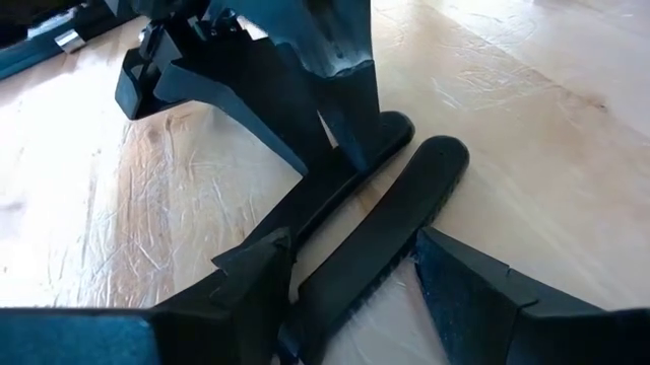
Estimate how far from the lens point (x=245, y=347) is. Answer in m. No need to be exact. 0.06
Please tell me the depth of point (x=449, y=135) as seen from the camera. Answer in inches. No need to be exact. 5
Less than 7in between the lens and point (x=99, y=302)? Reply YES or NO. YES
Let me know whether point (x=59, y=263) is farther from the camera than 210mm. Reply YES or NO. NO
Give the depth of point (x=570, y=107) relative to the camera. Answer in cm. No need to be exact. 11
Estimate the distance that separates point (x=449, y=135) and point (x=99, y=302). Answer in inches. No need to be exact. 6
